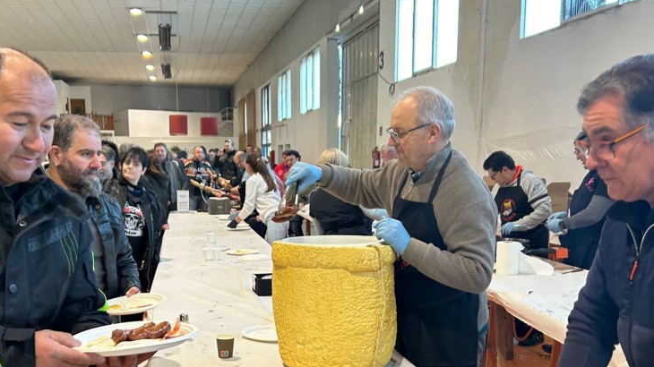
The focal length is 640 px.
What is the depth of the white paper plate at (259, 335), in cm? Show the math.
Endpoints: (240, 333), (277, 333)
Physical size ≈ 13.9 cm
Size in the image = 277 − 240 = 37 px
Distance from the camera = focal length × physical size / size in the image = 640 × 13.9 / 37 = 240.4 cm
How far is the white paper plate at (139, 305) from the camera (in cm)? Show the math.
Endpoints: (105, 310), (165, 297)
Physical size ≈ 23.7 cm
Size in the image = √((165 − 105)² + (310 − 297)²) = 61 px
Distance from the camera = focal length × physical size / size in the image = 640 × 23.7 / 61 = 248.7 cm
